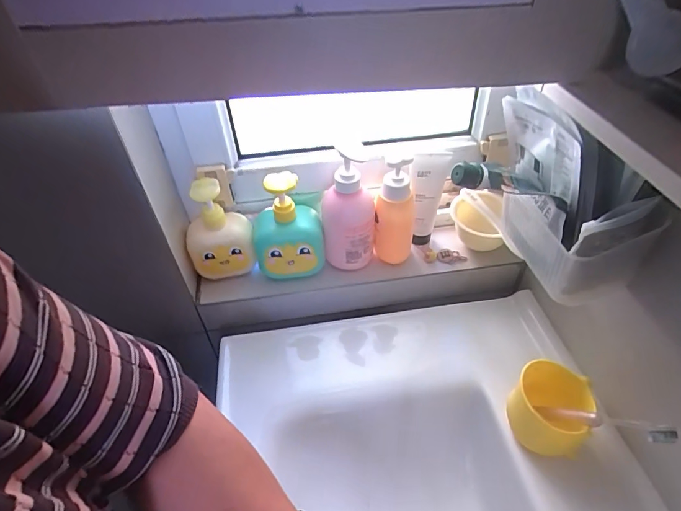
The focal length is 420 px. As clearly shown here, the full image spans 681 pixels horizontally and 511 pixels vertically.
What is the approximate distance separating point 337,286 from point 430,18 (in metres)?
0.404

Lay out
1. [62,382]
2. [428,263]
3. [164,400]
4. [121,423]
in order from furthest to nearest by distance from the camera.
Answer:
[428,263]
[164,400]
[121,423]
[62,382]

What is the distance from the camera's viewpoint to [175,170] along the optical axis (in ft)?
1.919

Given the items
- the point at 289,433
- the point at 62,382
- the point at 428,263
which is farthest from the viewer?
the point at 428,263

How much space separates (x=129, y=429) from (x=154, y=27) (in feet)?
0.959

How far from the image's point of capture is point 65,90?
334 mm

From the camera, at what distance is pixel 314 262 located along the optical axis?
62.5 centimetres

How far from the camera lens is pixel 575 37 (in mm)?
359

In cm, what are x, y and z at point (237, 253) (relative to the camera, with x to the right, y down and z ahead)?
(-15.0, -0.2, 60.9)

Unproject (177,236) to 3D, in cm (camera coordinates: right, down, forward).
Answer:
(-24.2, -2.8, 62.1)

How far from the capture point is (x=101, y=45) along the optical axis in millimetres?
324

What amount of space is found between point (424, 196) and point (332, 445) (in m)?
0.387

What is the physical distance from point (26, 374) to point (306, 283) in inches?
17.85

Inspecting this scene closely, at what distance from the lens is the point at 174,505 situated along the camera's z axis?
0.296 metres

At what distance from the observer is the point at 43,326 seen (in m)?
0.228

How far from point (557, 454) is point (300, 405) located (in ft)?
1.089

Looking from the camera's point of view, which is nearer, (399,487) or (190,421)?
(190,421)

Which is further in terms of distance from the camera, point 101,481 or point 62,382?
point 101,481

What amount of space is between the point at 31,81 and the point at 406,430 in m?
0.557

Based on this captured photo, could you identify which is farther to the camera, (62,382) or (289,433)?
(289,433)

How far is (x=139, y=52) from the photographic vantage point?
0.331 m

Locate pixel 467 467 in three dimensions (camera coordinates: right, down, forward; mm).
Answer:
(165, 275, 541)

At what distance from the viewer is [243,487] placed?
0.301m
